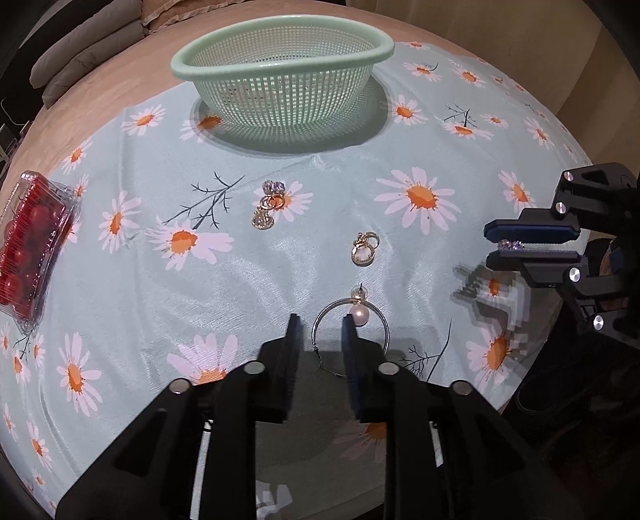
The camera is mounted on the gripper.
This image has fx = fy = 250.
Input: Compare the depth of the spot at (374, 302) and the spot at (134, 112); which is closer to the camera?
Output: spot at (374, 302)
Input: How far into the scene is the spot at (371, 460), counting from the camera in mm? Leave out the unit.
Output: 113
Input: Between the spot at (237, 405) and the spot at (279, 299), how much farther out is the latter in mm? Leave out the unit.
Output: 79
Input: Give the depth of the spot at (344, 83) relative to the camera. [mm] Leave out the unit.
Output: 153
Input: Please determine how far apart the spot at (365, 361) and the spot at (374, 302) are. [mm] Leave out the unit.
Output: 55
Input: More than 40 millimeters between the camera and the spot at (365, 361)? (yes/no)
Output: Yes.
